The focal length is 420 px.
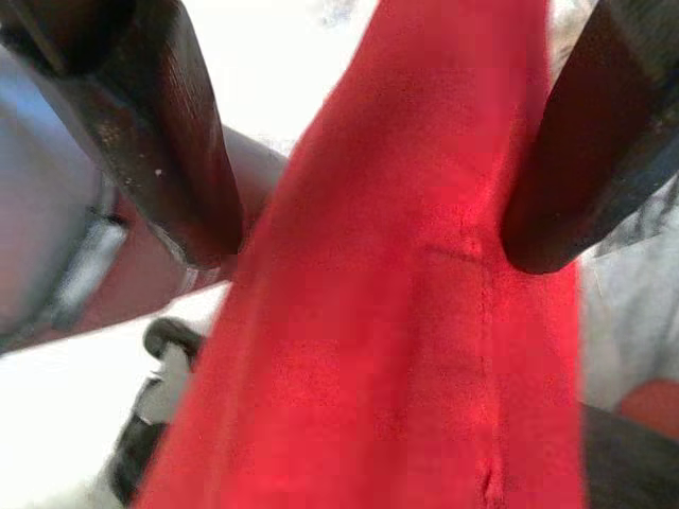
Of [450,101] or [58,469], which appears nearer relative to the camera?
[450,101]

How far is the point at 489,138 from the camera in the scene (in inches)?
3.46

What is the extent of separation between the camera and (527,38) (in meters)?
0.094

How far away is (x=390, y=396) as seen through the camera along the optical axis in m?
0.075

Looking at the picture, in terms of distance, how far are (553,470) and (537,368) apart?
0.063 ft

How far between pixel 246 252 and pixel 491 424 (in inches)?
2.26

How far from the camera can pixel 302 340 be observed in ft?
0.246

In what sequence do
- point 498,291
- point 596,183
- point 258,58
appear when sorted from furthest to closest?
point 258,58
point 498,291
point 596,183

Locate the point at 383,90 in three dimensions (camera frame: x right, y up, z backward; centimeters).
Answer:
(0.9, 3.6, -8.9)

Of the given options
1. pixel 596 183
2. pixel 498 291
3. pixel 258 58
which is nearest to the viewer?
pixel 596 183

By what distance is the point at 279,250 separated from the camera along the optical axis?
0.079 metres

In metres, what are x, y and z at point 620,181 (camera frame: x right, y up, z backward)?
(0.042, 0.012, -0.062)

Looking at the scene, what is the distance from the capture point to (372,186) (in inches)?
3.30

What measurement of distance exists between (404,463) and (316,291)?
0.033 meters

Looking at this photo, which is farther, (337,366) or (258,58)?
(258,58)

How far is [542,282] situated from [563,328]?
14mm

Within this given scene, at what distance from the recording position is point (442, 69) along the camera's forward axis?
3.53 inches

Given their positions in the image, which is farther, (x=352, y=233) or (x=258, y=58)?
(x=258, y=58)

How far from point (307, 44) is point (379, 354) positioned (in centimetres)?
65.8

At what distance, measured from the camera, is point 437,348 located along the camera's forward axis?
0.079 metres

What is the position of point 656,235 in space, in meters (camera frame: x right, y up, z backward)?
(0.561, 0.045, -0.742)

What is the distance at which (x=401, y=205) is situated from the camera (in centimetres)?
8.4

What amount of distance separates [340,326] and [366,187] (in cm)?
2.8
